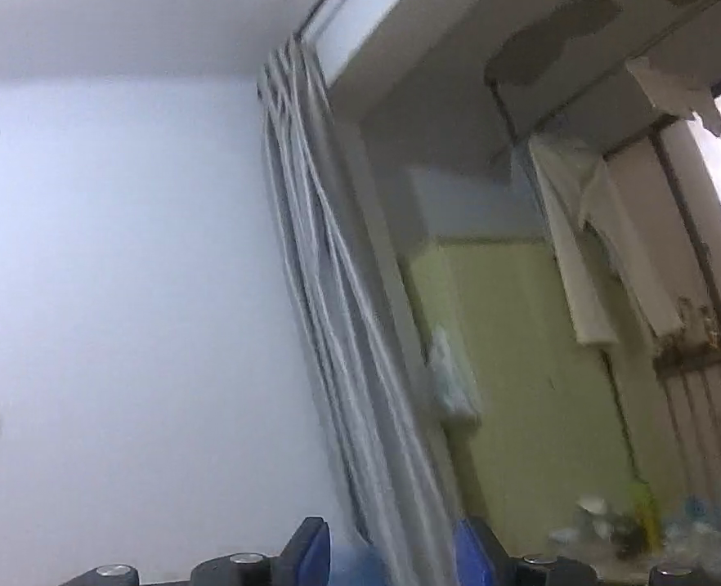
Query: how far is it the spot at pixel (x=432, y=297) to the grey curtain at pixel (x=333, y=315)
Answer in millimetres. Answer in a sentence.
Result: Measured in 3D, the distance from the spot at pixel (x=432, y=297) to the grey curtain at pixel (x=333, y=315) is 433 mm.
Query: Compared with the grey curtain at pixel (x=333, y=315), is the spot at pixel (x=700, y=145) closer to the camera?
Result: No.
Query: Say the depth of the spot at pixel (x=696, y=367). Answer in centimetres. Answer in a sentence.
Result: The camera is separated from the spot at pixel (x=696, y=367) by 271.9 cm.
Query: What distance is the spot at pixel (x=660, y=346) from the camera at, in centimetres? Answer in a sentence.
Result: The spot at pixel (x=660, y=346) lies at roughly 262.7 cm from the camera.
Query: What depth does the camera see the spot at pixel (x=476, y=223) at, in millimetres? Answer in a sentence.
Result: From the viewpoint of this photo, the spot at pixel (x=476, y=223) is 2807 mm away.
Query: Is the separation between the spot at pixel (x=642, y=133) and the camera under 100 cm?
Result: No.
